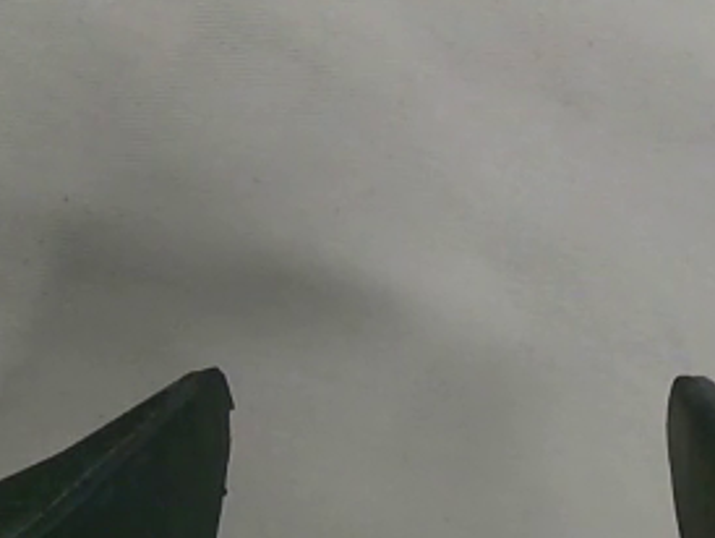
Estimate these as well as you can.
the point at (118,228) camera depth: 7.1 inches
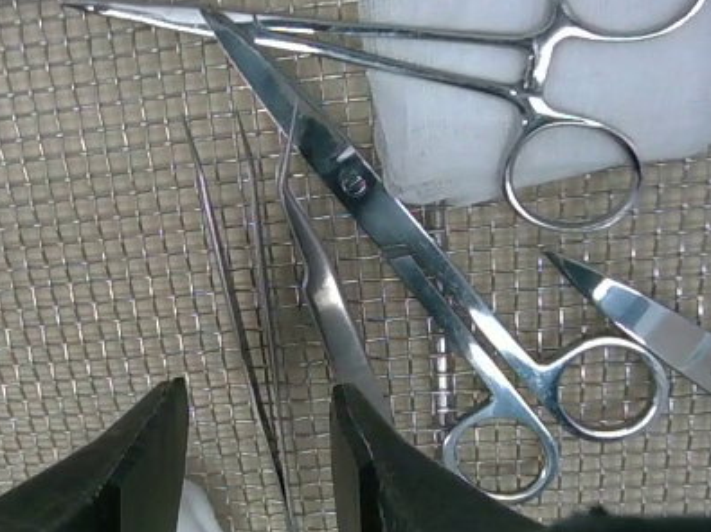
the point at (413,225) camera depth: 6.2 inches
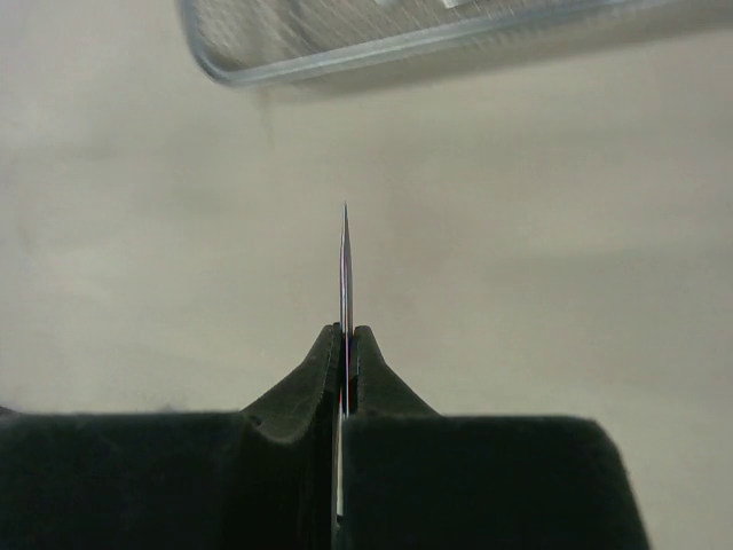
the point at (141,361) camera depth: 15.8 inches
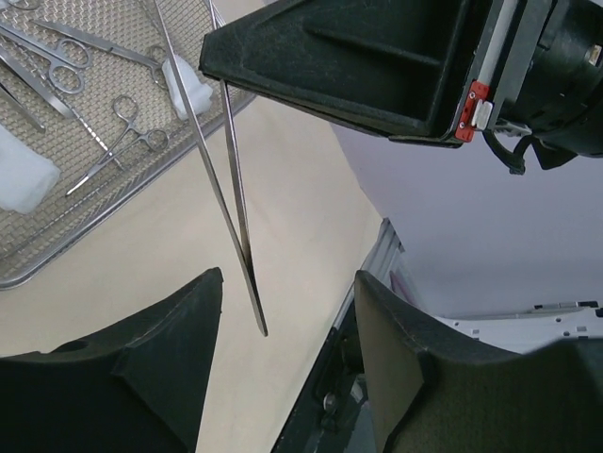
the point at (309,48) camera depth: 4.8 inches
